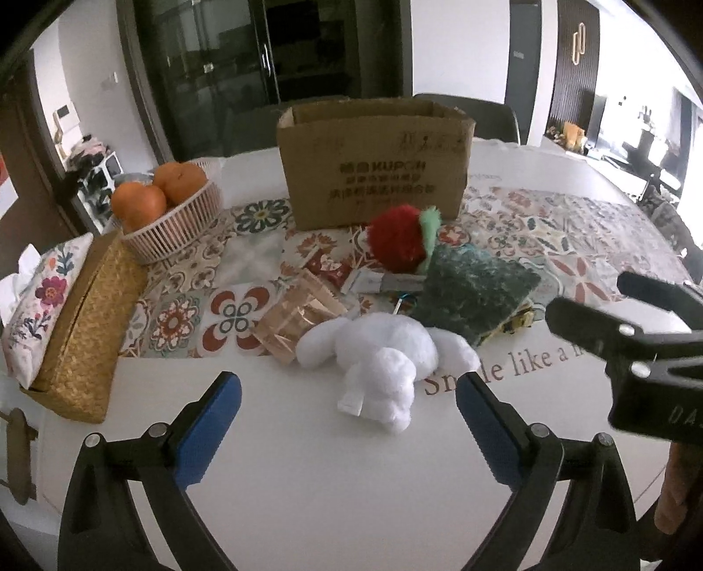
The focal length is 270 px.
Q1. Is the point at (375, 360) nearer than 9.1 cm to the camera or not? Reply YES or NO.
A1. NO

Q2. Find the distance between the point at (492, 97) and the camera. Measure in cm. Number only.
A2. 109.0

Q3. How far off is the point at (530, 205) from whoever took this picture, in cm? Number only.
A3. 39.1

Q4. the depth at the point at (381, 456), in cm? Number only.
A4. 19.0

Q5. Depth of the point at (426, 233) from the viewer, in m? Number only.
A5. 0.265

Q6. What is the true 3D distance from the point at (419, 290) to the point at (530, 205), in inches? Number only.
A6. 13.3

